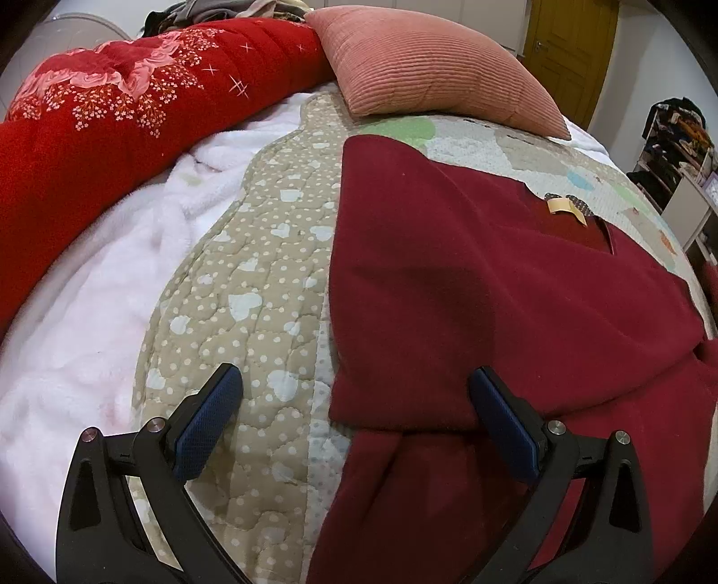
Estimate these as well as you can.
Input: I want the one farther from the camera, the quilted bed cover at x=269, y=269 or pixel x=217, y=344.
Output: the quilted bed cover at x=269, y=269
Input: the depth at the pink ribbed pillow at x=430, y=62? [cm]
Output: about 23.1 cm
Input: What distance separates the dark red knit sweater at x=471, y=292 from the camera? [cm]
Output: about 12.3 cm
